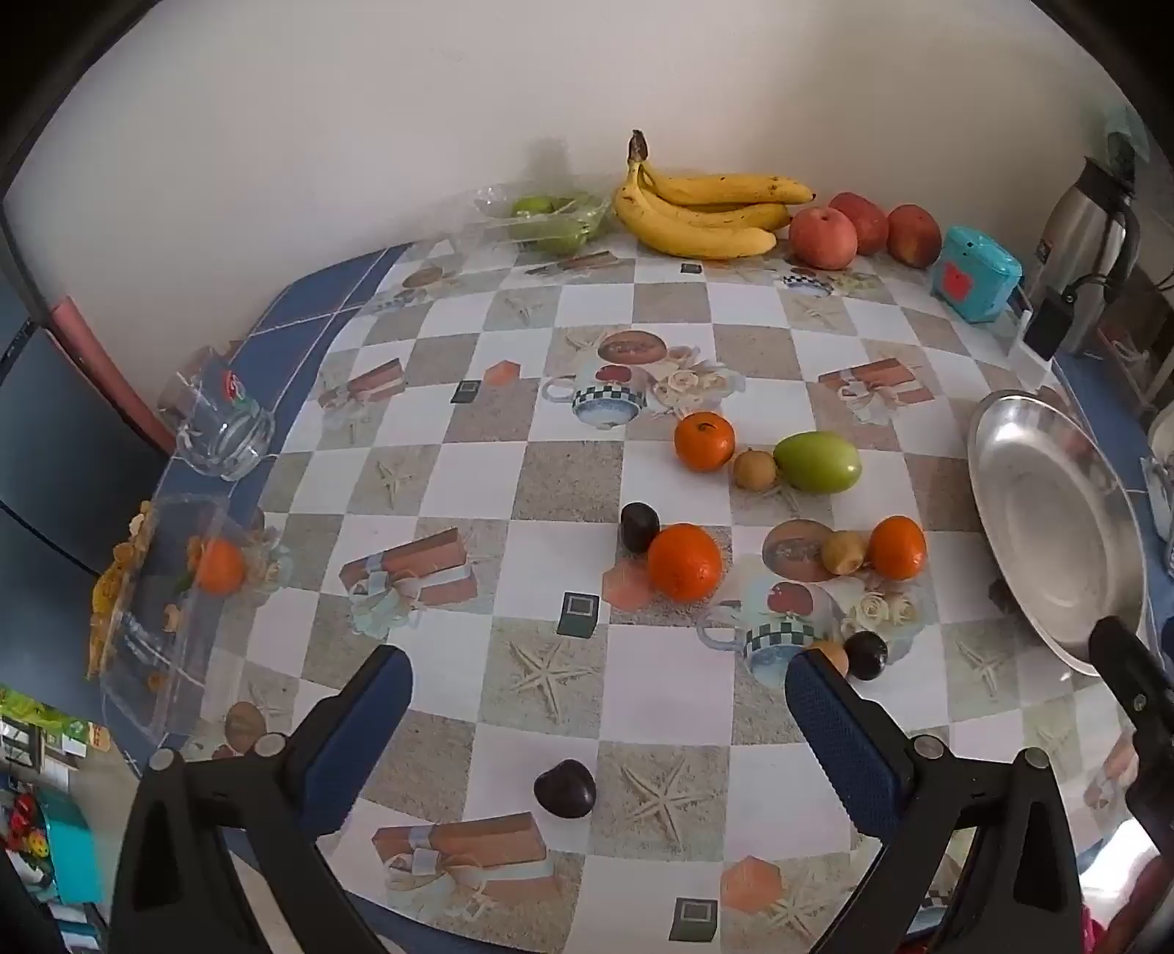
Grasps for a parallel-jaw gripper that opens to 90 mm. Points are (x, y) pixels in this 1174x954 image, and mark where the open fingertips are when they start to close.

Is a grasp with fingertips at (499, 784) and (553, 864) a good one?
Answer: No

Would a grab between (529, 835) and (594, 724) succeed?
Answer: Yes

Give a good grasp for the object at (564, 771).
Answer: [[544, 749], [599, 831]]

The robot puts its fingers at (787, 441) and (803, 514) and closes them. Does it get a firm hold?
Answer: Yes

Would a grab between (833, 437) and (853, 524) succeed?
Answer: Yes

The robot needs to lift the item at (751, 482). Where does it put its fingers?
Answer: [[811, 428], [818, 530]]

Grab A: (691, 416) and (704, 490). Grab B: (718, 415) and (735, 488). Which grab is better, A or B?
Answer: A

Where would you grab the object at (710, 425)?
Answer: [[686, 407], [708, 502]]

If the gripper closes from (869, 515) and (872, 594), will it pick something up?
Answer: Yes

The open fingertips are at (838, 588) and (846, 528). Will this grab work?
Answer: Yes

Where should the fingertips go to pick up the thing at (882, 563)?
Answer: [[876, 618], [877, 497]]

